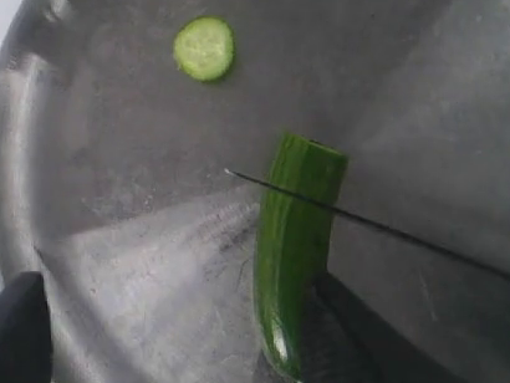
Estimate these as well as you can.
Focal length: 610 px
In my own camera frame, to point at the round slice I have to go up.
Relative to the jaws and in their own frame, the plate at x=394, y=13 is 8.5cm to the right, 4.0cm up and 13.9cm forward.
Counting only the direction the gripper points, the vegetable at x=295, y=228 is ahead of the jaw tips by 8.2cm.
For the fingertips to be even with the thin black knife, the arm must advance 10.2cm.
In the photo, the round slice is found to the right of the gripper.
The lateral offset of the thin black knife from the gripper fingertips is 6.0cm to the right.
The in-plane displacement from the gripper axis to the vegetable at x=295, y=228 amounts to 4.1cm to the right and 2.3cm down.
